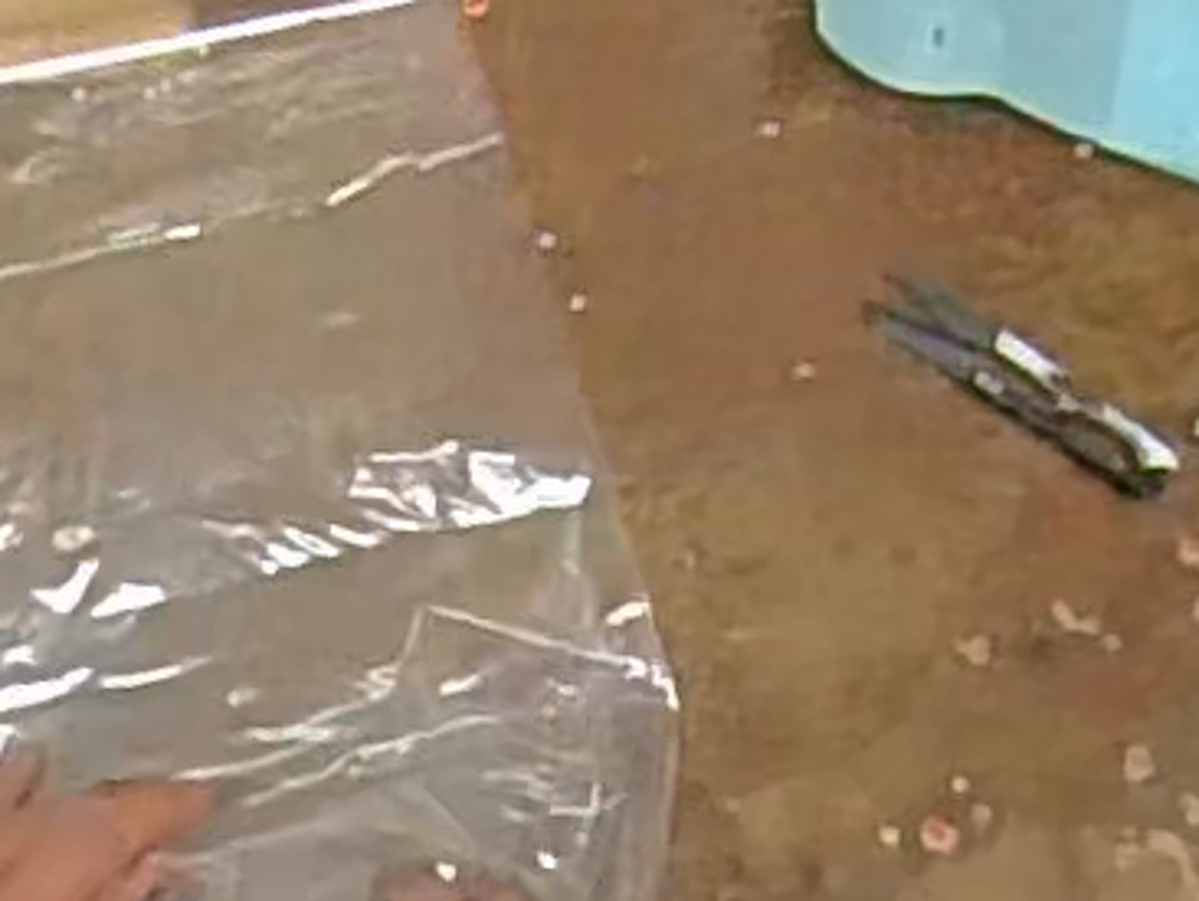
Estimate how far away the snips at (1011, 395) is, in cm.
60.5
